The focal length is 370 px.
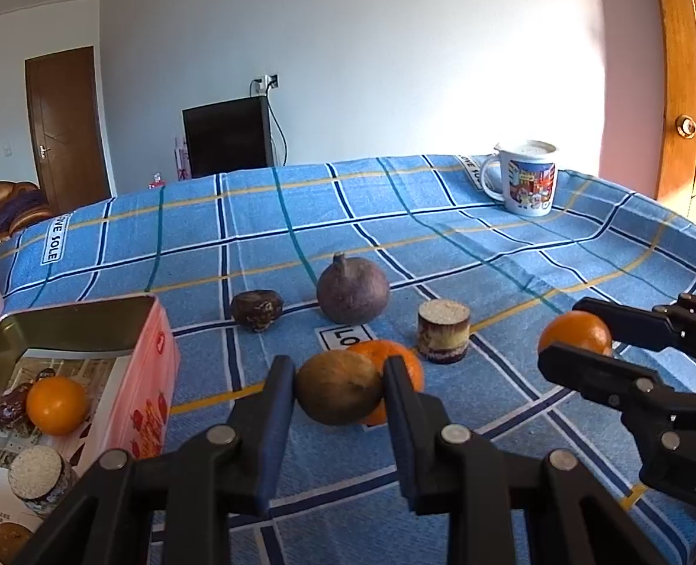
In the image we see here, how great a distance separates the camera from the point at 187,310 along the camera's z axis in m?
0.271

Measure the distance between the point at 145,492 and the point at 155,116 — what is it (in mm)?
3171

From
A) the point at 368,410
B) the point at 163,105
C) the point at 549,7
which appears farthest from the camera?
the point at 163,105

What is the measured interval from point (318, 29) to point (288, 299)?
5.035ft

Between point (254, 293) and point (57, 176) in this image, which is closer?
point (254, 293)

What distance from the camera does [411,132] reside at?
130.3 centimetres

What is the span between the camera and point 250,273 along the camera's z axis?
0.327 meters

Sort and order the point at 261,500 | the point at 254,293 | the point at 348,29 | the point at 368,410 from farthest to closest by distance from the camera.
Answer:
the point at 348,29, the point at 254,293, the point at 368,410, the point at 261,500

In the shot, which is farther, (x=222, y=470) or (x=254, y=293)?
(x=254, y=293)

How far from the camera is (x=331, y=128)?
1.513 meters

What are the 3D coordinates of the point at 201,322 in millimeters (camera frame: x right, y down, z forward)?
(-111, 31, 258)

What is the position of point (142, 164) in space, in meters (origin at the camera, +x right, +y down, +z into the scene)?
(-1.923, -1.105, 2.879)

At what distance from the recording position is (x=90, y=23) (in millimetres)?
2556

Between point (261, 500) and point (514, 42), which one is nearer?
point (261, 500)

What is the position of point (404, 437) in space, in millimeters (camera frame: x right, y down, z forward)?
(14, 38, 81)

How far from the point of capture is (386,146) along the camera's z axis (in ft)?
4.580

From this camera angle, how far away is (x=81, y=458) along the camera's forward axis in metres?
0.138

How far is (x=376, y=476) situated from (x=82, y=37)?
15.889ft

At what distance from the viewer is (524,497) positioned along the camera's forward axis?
0.064m

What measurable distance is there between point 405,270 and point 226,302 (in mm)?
158

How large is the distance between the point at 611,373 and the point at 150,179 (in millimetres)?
3513

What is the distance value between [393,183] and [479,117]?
867 millimetres

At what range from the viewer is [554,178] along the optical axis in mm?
434
